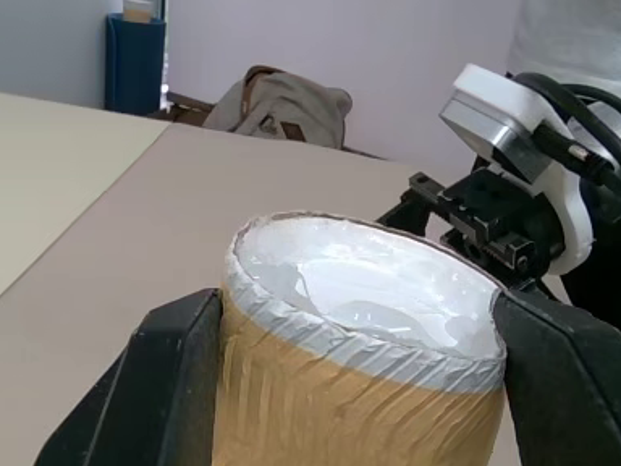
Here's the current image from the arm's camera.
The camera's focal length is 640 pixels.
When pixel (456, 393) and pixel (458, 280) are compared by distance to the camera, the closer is pixel (456, 393).
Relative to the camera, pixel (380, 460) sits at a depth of 3.5 inches.
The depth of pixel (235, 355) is 3.7 inches.
